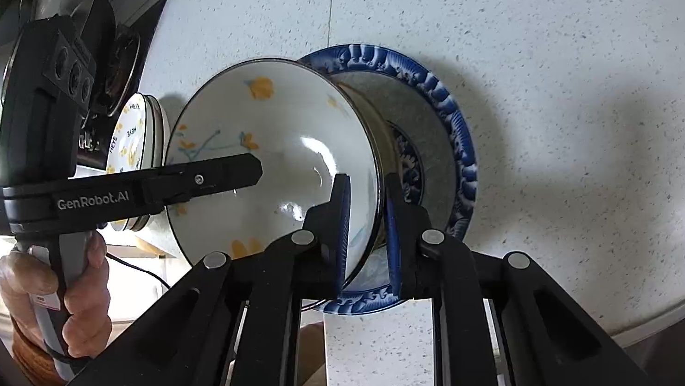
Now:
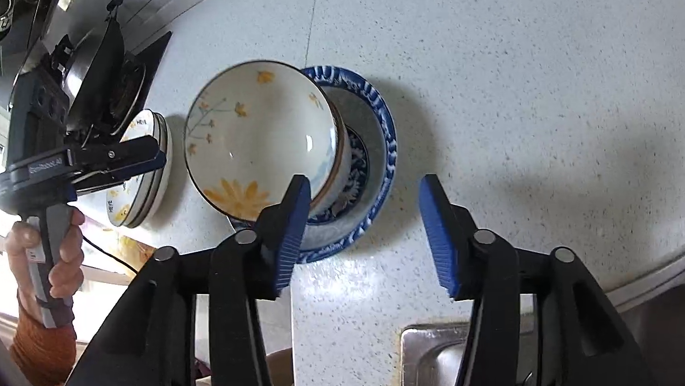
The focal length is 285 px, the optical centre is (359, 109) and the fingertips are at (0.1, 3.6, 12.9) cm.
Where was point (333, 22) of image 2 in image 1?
out of view
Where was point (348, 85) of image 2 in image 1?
[398, 72]
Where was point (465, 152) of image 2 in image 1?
[542, 164]
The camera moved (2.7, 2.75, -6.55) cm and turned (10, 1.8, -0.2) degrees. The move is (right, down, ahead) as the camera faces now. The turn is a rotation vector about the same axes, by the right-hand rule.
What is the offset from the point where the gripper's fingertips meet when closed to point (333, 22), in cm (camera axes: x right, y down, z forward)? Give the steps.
Match in image 1: out of view, so can't triangulate
Depth ~ 34.0 cm
Right of the camera ~ -3.3 cm
Down from the camera ~ -10.7 cm
Offset = (right, down, depth) - fingertips = (-3.3, -10.7, 34.0) - (0.1, 3.6, 12.9) = (-3.4, -14.3, 21.1) cm
If I closed now, would that point be between the fingertips? no
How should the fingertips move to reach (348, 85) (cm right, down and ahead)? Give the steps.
Match in image 1: (398, 72)
Lens distortion: small
Corrected for the turn = (398, 72) rotated by (-10, -1.8, 0.2) degrees = (389, 122)
Disparity in x = 389 - 348 = 41 px
Pixels from centre = 389 - 359 = 30 px
Depth = (focal length * move right - pixels from centre * move ahead) / disparity = (285 * 2.7 - 30 * (-6.55)) / 41 = (769.5 - (-196.5)) / 41 = 966 / 41 = 23.6 cm
Right of the camera = (x - centre x) * depth / focal length = (348 - 359) * 23.6 / 285 = -0.9 cm
Down from the camera = (y - centre y) * depth / focal length = (85 - 109) * 23.6 / 285 = -2.0 cm
Offset = (right, down, depth) - fingertips = (-0.9, -2.0, 23.6) - (0.1, 3.6, 12.9) = (-1.0, -5.6, 10.7) cm
If I closed now, would that point be between the fingertips? no
